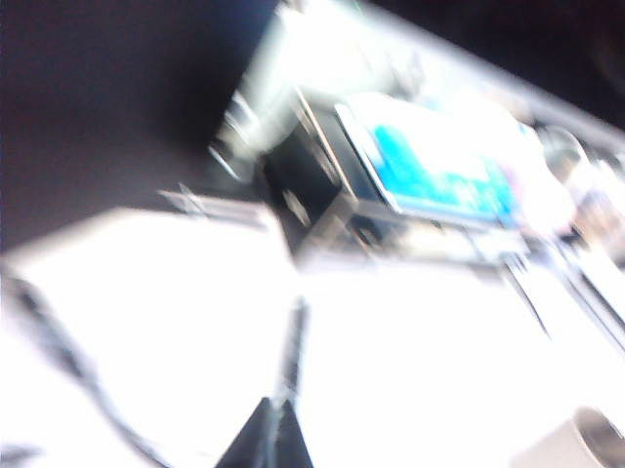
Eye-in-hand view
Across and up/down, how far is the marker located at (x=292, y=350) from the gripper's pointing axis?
19 mm to the left / 213 mm down

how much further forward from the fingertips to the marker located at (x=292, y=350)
approximately 242 mm

